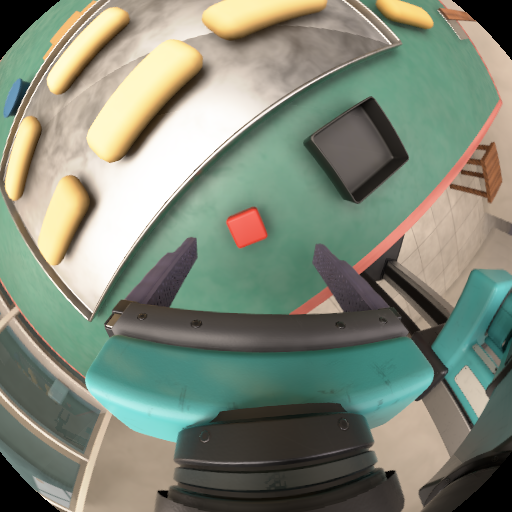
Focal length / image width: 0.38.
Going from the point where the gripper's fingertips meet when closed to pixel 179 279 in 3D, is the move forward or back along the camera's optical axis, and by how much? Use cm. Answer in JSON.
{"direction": "back", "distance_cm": 5.9}

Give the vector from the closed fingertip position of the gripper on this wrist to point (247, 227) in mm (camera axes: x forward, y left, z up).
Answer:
(70, 13, 35)

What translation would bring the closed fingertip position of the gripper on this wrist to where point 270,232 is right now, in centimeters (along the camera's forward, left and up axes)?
(10.3, -2.3, 3.2)

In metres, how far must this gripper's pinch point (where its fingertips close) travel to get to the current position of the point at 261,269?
0.13

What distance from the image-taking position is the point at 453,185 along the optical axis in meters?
0.99

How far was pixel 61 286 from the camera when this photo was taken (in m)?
0.32

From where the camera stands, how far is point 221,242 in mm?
315

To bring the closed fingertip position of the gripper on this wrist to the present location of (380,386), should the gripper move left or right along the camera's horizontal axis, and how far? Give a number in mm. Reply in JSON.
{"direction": "right", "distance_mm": 39}

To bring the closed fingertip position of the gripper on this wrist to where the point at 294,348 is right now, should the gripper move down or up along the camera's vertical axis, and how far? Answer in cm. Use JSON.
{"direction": "down", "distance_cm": 3.8}

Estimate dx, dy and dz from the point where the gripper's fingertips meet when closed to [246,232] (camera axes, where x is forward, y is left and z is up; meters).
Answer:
(0.073, 0.014, 0.028)

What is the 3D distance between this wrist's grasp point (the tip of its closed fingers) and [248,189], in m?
0.12

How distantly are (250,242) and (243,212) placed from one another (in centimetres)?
4.6

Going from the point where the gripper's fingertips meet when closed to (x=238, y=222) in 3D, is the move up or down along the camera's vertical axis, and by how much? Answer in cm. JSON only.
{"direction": "up", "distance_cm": 4.2}

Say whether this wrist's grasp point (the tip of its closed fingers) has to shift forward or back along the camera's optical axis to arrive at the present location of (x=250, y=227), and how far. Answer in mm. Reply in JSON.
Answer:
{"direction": "forward", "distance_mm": 70}

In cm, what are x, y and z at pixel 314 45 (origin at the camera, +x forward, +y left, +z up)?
(17.2, -9.7, 34.8)

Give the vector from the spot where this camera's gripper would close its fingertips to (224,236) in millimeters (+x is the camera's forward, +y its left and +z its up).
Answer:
(103, 52, 26)

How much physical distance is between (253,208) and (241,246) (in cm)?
5.9

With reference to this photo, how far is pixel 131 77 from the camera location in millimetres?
146

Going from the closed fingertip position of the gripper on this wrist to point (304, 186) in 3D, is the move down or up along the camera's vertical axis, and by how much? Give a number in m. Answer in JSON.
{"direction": "up", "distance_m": 0.102}

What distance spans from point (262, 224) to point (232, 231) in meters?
0.04
